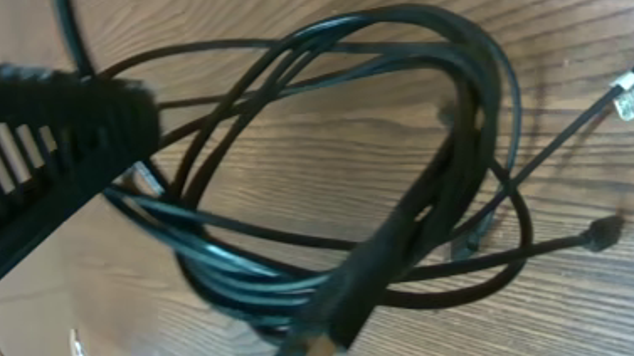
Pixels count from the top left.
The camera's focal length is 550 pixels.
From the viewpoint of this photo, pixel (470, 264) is 27.2 centimetres away.
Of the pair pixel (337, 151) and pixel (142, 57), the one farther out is pixel (142, 57).
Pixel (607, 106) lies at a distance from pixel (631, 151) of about 2.1 centimetres.
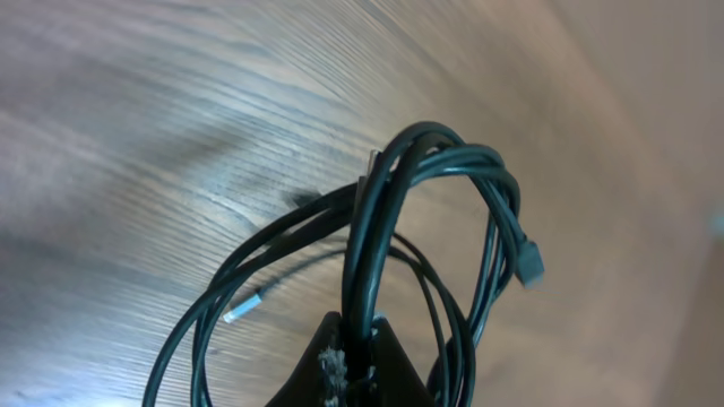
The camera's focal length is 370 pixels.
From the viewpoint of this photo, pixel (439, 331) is 40.4 centimetres away.
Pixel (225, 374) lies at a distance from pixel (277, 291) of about 7.9 centimetres.
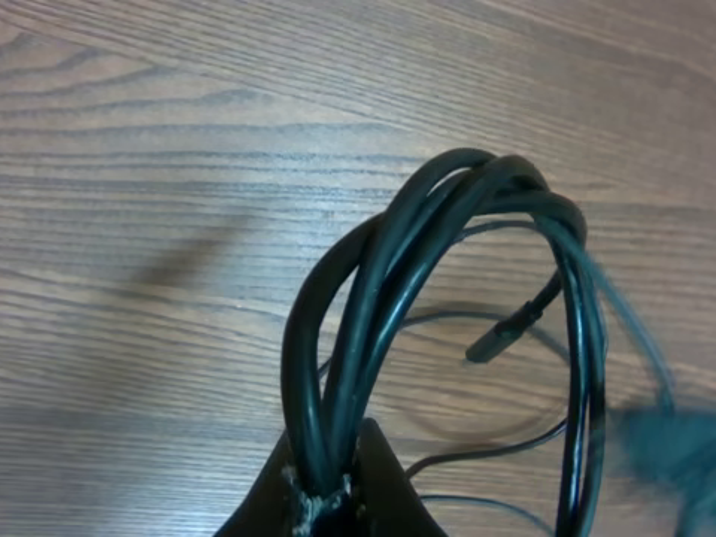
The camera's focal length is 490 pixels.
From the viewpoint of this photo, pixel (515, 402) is 33.4 centimetres away.
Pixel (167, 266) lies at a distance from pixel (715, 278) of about 40.2 centimetres.
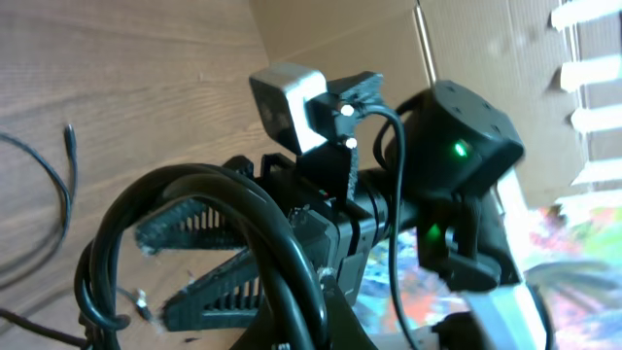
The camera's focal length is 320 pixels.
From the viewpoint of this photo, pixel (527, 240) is 90.0 centimetres away.
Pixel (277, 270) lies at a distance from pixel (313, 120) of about 10.4 centimetres.
